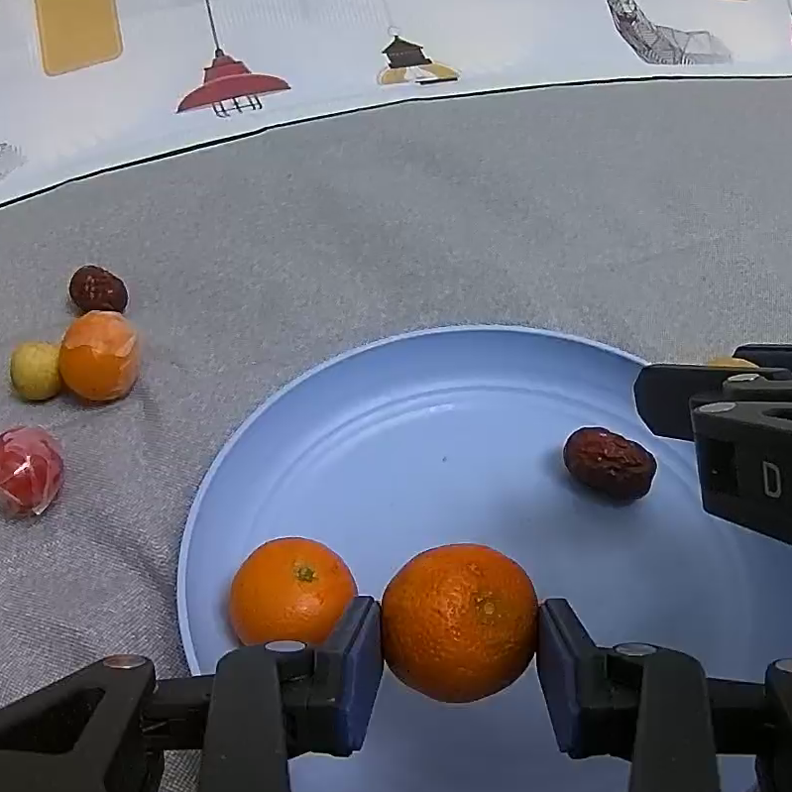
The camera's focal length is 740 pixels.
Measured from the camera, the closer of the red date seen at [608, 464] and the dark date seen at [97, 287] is the red date.
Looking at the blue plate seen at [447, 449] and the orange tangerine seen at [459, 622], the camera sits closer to the orange tangerine.
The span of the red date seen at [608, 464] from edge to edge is 0.023 meters.
